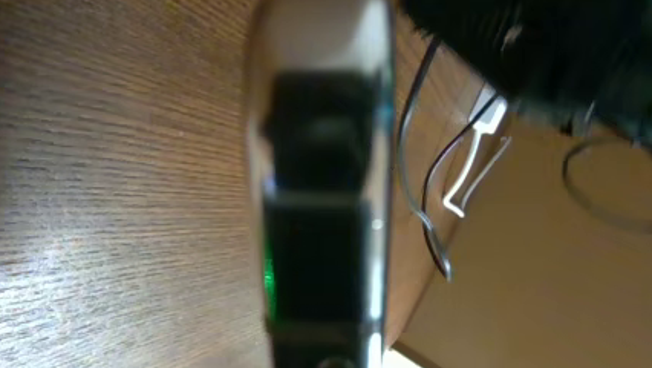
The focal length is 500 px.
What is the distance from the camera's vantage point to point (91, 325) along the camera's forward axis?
0.510 feet

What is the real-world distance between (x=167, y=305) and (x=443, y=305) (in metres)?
0.822

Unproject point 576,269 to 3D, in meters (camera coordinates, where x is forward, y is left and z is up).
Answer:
(0.829, -0.432, -0.146)

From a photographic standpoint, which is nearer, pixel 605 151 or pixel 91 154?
pixel 91 154

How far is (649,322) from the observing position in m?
0.778

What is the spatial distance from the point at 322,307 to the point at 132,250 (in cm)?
12.1

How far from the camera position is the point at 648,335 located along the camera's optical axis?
779 millimetres

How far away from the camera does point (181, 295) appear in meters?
0.193

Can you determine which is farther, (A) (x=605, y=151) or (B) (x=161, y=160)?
(A) (x=605, y=151)

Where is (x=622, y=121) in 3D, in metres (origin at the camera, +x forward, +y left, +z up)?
(0.204, -0.124, 0.026)

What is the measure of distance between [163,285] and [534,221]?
0.808 m

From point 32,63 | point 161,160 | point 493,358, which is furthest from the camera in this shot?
point 493,358

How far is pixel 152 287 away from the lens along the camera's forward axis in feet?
0.573

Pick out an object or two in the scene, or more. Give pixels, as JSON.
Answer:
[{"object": "phone", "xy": [316, 247]}]

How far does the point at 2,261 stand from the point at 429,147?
364 millimetres

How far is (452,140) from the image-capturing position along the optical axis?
0.508 meters

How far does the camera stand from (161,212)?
16.2cm

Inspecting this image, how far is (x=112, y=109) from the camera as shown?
0.129 m
